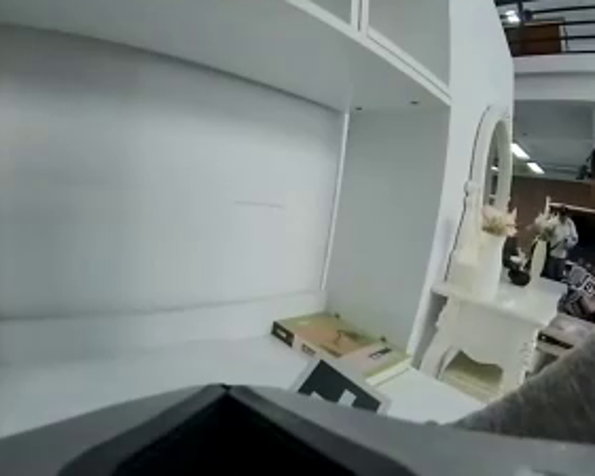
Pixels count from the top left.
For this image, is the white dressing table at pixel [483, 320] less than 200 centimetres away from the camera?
Yes.
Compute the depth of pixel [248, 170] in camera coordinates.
58.6 centimetres.
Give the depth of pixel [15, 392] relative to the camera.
29.1 centimetres.
